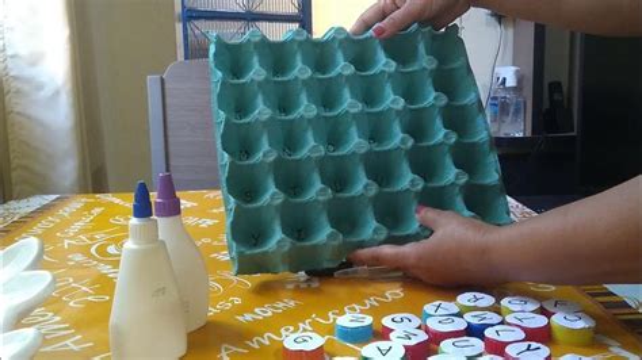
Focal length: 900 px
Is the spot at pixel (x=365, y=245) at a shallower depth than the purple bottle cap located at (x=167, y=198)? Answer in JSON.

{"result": false}

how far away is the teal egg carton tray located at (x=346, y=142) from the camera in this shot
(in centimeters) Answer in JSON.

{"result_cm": 87.7}

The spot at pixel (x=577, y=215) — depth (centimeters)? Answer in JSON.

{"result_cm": 72.1}

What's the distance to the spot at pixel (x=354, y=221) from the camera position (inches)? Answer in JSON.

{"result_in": 34.2}

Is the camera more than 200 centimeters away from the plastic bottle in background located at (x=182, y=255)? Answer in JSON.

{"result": false}

